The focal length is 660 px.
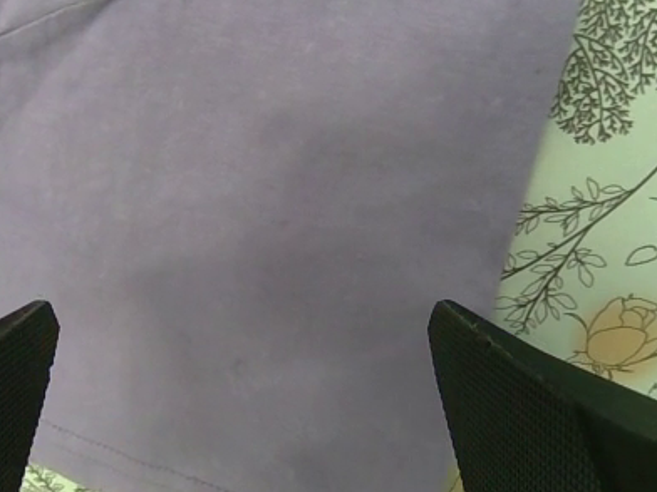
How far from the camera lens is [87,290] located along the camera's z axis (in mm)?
189

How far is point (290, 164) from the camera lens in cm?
16.6

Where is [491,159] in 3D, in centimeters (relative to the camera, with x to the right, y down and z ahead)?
(3.7, -2.0, 15.7)

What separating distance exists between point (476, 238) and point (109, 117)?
0.328 feet

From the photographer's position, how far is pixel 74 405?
20.3 centimetres

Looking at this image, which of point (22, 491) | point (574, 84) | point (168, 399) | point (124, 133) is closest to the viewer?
point (574, 84)

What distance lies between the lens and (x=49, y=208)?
7.21 inches

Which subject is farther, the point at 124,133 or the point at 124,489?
the point at 124,489

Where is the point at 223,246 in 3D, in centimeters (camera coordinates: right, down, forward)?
(-2.9, 0.0, 17.7)

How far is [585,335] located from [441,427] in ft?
0.144

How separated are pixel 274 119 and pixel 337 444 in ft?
0.304

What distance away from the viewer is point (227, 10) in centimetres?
15.7

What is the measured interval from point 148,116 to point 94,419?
0.100m

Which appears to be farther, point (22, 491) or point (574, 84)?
point (22, 491)

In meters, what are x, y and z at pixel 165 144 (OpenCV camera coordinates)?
(-0.043, -0.027, 0.171)

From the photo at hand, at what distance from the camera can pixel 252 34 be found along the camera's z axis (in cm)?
15.8

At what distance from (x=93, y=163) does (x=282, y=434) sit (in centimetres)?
9.4

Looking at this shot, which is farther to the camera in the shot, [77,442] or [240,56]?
[77,442]

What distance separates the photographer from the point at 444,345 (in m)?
0.143

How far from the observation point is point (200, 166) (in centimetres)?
17.1

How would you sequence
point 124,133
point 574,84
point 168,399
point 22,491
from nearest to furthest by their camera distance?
point 574,84 < point 124,133 < point 168,399 < point 22,491

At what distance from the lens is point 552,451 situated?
95 millimetres

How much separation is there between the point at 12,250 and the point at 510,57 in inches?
5.82
